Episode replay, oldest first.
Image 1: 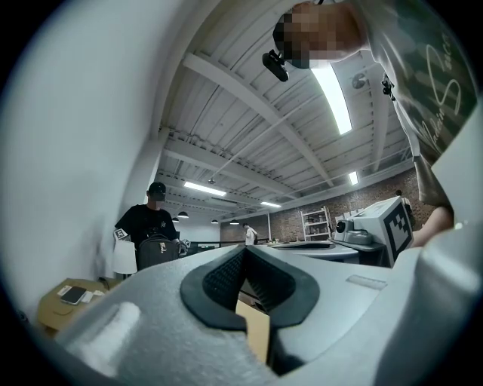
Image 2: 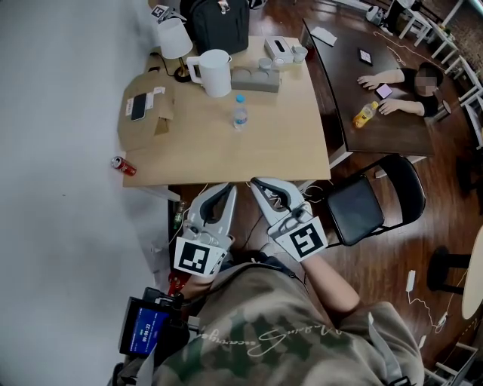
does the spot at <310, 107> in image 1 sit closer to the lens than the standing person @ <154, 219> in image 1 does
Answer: No
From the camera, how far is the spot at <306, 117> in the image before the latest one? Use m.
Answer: 1.64 meters
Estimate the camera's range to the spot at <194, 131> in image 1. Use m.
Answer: 1.96 meters
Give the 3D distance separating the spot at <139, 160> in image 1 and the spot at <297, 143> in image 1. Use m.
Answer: 2.60 meters
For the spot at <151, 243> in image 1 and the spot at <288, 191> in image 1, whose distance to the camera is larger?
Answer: The spot at <288, 191> in image 1
